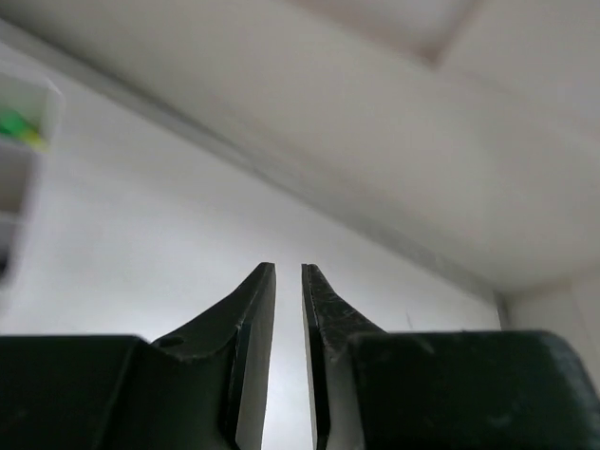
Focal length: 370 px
How far does the camera sit from the point at (282, 323), in meters? Just the number.
Answer: 0.463
Give me the direct distance from the point at (470, 200) to the point at (534, 231). In meters, please. Just the number.
Answer: 0.136
i need the depth for the point at (230, 247)
In meters, please. Just the number.
Answer: 0.472
Give me the range from the camera to the point at (164, 161). In meters, please. Just the number.
Answer: 0.476
I want to know how far the point at (534, 231) is from the camera. In meters, please. Just the number.
Answer: 0.602
How far are the point at (212, 108) and the point at (282, 323) from each other, in meters? Just the number.
Answer: 0.303
